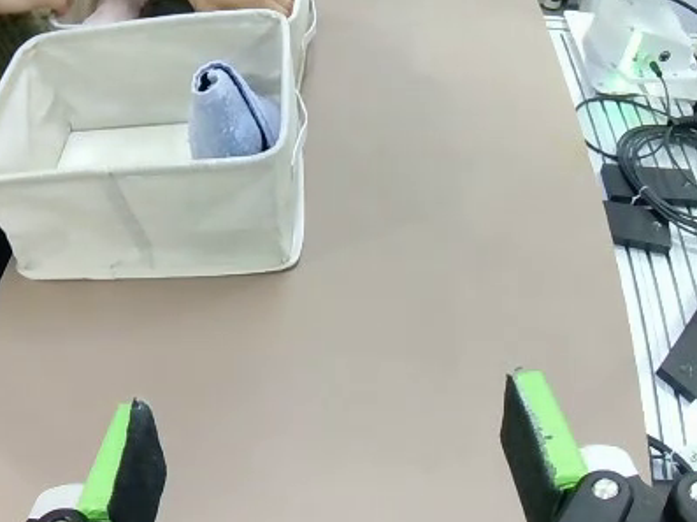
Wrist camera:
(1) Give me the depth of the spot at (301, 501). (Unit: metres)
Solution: about 0.454 m
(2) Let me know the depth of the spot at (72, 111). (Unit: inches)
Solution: about 26.4 in
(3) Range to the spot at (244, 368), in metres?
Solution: about 0.520 m
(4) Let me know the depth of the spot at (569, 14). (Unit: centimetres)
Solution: about 108.5 cm
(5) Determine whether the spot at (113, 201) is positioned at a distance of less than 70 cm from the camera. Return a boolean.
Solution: true
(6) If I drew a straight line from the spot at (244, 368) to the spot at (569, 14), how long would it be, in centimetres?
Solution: about 93.1 cm
